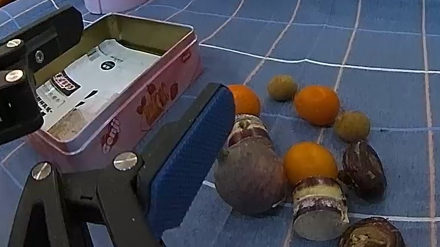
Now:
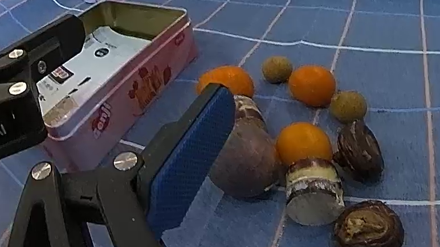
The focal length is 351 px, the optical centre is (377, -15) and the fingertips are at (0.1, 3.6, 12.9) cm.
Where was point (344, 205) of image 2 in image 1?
[349, 221]
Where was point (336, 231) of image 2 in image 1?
[341, 246]
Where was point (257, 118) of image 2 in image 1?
[265, 137]
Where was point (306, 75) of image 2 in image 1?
[311, 95]
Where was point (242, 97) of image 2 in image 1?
[249, 116]
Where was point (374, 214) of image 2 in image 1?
[377, 231]
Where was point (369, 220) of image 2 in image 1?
[373, 236]
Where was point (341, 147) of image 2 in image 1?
[345, 167]
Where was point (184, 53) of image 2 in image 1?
[190, 70]
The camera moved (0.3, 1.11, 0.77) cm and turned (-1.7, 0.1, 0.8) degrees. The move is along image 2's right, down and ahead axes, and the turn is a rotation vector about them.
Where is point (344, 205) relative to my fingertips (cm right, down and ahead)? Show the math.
Match in image 1: (349, 221)
Lens distortion: too large to triangulate
Estimated depth: about 16.7 cm
Right of the camera: about -1.8 cm
Down from the camera: about 12.3 cm
From the fingertips = (right, down, depth) - fingertips = (-1.8, 12.3, 16.7) - (0.1, 3.6, 12.9) = (-1.9, 8.7, 3.8) cm
Between the fingers? no
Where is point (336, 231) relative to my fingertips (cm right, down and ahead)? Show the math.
Match in image 1: (341, 246)
Lens distortion: too large to triangulate
Estimated depth: about 15.0 cm
Right of the camera: about -2.2 cm
Down from the camera: about 12.9 cm
From the fingertips = (right, down, depth) - fingertips = (-2.2, 12.9, 15.0) - (0.1, 3.6, 12.9) = (-2.3, 9.3, 2.1) cm
Between the fingers? no
